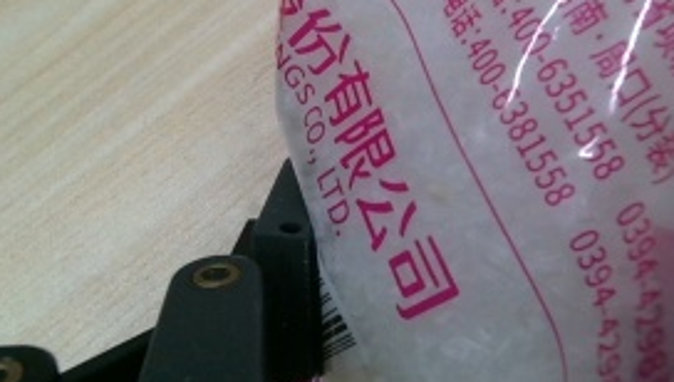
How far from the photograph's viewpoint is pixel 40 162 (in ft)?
0.44

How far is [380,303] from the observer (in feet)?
0.23

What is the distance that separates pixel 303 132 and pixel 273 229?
15 mm

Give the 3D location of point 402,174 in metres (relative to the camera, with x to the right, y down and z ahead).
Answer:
(0.009, -0.002, 0.069)

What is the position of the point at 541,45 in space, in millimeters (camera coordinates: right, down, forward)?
(24, -17, 60)

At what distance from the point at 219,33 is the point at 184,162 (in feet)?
0.12

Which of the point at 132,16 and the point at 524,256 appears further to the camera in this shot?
the point at 132,16

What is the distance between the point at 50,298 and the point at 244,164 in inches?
1.94

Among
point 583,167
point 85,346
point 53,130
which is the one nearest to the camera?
point 583,167

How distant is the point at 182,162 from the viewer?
0.423 ft

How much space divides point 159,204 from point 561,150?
0.09 meters

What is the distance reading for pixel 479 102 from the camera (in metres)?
0.06

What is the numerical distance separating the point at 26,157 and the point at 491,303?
120mm

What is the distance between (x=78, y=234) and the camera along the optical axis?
0.411 ft

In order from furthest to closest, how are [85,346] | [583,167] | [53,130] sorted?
[53,130]
[85,346]
[583,167]

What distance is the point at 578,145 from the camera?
0.06m

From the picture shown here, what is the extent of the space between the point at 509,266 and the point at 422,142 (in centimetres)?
1.9

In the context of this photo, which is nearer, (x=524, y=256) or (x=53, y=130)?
(x=524, y=256)

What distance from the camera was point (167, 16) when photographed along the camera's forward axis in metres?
0.15

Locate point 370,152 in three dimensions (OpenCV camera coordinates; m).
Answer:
(0.005, -0.005, 0.072)

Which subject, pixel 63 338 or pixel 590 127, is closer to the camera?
pixel 590 127

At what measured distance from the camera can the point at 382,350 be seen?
69 millimetres

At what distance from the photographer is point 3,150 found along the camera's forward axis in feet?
0.45
